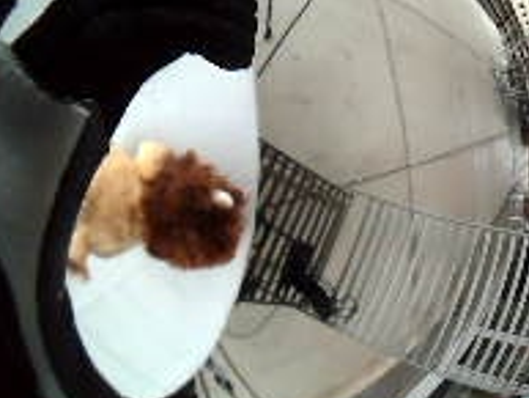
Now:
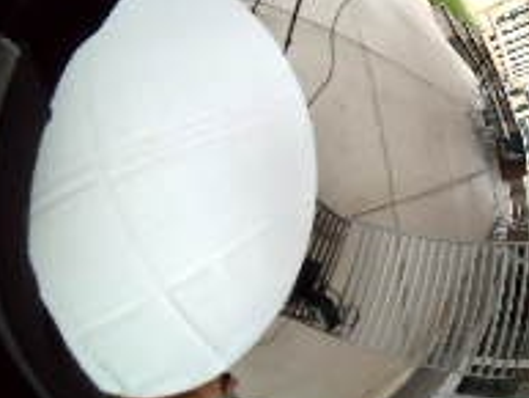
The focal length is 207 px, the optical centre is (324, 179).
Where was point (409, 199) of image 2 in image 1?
[425, 161]
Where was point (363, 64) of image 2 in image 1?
[375, 11]
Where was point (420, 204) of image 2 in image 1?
[437, 168]
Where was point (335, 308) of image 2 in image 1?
[330, 296]
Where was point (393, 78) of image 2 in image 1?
[410, 24]
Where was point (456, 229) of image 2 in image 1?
[473, 195]
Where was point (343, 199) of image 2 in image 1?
[350, 160]
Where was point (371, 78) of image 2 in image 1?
[384, 23]
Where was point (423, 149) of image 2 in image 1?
[443, 106]
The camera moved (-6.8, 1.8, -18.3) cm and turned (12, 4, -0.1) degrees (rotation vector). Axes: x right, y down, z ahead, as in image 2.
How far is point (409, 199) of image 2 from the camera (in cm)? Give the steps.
Same point in image 1: (425, 161)
Lens distortion: too large to triangulate
Depth ≈ 195.6 cm
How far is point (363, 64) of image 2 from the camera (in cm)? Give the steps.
Same point in image 1: (375, 11)
Lens distortion: too large to triangulate
Depth ≈ 182.9 cm
